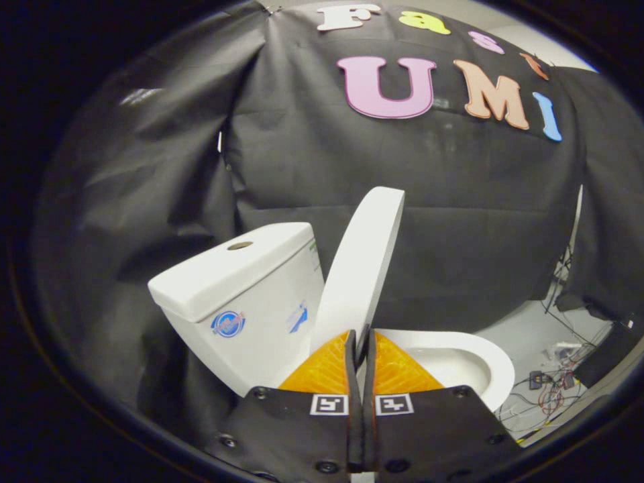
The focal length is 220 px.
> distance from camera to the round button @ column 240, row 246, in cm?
Roughly 34.2 centimeters from the viewpoint.
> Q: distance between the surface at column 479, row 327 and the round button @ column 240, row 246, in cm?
roughly 103.5 centimeters
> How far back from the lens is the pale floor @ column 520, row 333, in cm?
The camera is 61.8 centimeters from the pale floor @ column 520, row 333.
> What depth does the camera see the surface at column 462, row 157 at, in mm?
It's about 541 millimeters away.
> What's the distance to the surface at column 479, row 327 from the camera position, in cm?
The depth is 74.5 centimeters.
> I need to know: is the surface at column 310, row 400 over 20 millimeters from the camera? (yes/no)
Yes.
